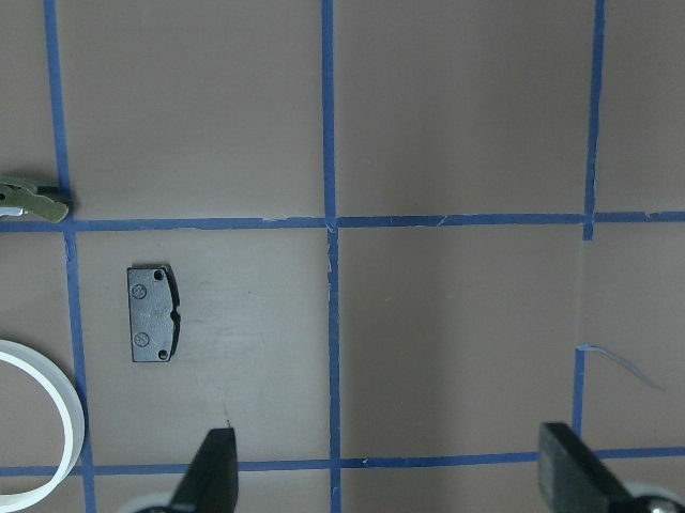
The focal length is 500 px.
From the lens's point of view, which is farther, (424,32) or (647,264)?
(647,264)

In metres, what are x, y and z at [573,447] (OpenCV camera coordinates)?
(0.059, 0.049, 0.127)

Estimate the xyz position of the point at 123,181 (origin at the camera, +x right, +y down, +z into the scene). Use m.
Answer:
(-0.200, -0.070, 0.449)

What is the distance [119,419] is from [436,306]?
324 mm

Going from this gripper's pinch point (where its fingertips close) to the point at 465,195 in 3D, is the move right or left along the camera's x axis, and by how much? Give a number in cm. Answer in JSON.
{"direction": "right", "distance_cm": 9.9}

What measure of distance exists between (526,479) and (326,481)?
201 mm

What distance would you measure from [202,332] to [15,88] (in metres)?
0.272

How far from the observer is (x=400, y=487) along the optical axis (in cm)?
49.7

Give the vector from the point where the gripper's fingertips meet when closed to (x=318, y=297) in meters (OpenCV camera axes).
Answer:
(-0.038, -0.020, 0.309)

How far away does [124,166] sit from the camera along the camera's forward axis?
447 millimetres

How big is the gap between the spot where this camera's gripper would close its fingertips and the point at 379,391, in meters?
0.332

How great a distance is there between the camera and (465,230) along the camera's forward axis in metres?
0.466

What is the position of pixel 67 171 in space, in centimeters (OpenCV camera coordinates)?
(-24.9, -7.8, 44.6)

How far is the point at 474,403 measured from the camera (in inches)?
19.23

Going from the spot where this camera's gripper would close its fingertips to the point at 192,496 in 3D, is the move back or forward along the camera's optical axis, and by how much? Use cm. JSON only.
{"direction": "back", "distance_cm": 5.0}

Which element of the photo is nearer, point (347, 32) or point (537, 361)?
point (347, 32)

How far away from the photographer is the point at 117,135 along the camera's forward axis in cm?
44.3

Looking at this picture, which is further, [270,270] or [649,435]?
[649,435]

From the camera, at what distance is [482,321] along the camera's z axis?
0.478m

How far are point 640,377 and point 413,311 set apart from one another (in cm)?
23.8

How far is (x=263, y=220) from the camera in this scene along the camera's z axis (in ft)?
1.502

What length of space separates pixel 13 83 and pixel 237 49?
19.9 centimetres

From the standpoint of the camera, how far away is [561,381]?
0.489 metres

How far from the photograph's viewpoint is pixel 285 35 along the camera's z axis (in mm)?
437

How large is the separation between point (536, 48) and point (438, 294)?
240 mm
